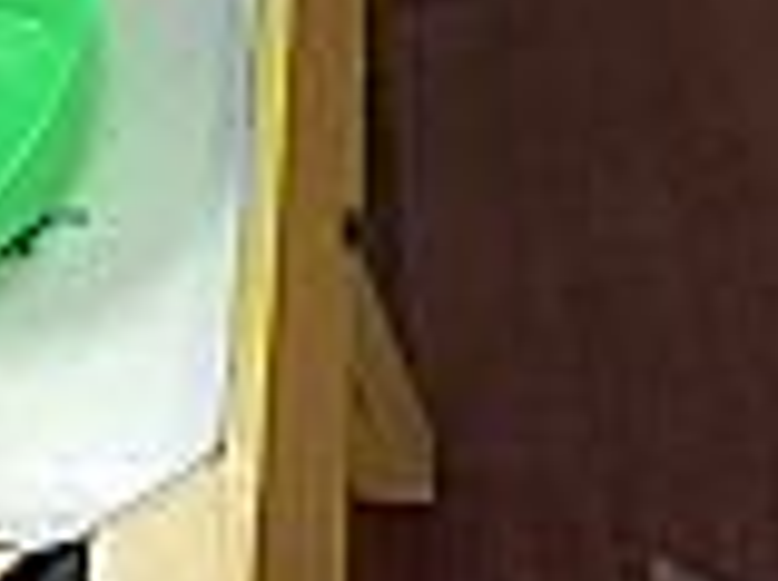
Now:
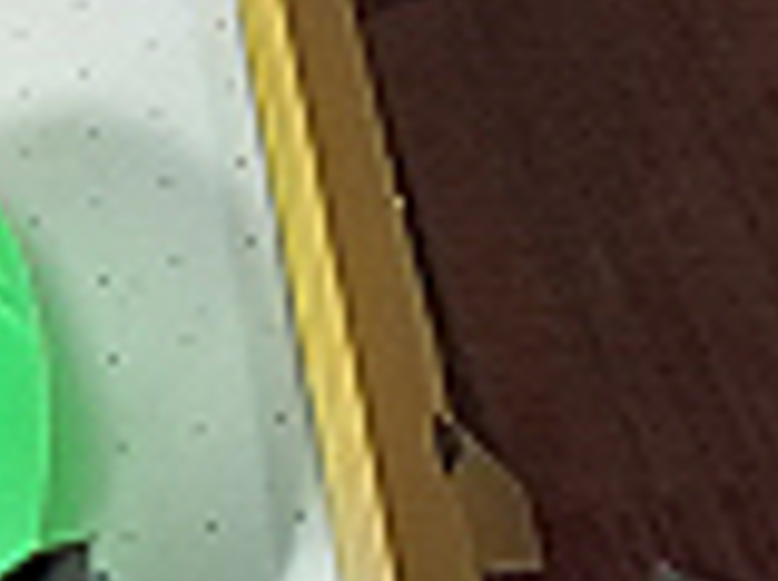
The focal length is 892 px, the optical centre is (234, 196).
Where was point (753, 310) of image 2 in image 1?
[670, 325]
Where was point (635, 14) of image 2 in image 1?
[631, 52]
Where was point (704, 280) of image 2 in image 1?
[634, 292]
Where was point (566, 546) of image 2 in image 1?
[456, 498]
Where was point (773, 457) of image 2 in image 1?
[656, 453]
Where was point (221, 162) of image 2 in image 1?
out of view
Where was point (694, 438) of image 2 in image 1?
[592, 424]
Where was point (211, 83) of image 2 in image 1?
out of view
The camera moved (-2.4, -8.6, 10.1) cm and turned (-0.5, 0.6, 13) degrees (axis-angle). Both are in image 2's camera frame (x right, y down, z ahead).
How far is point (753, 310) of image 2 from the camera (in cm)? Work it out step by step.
In image 1: (670, 325)
Lens distortion: small
Corrected for the turn = (670, 325) rotated by (0.5, -0.6, -13) degrees = (675, 217)
Disparity in y = 217 - 310 = -93 px
Pixels from centre = 217 - 196 = 21 px
Depth = (focal length * move down - pixels from centre * move ahead) / disparity = (892 * (-8.6) - 21 * 10.1) / (-93) = (-7671.2 - 212.1) / (-93) = -7883.3 / (-93) = 84.8 cm
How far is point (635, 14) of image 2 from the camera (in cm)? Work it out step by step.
In image 1: (631, 52)
Lens distortion: small
Corrected for the turn = (631, 52) rotated by (0.5, -0.6, -13) degrees = (577, -40)
Disparity in x = 577 - 635 = -58 px
Pixels from centre = 577 - 234 = 343 px
Depth = (focal length * move right - pixels from centre * move ahead) / disparity = (892 * (-2.4) - 343 * 10.1) / (-58) = (-2140.8 - 3464.3) / (-58) = -5605.1 / (-58) = 96.6 cm
